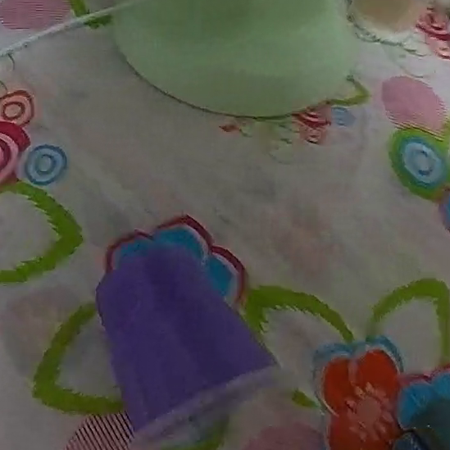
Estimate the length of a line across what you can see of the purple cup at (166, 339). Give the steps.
Actual size ≈ 5.8 cm
Opposite edges: (115, 378), (223, 297)
Size in pixels = √((223 - 115)² + (378 - 297)²) = 135 px
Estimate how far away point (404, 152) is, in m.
0.309
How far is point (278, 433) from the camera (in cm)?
24.6
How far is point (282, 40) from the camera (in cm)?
30.5
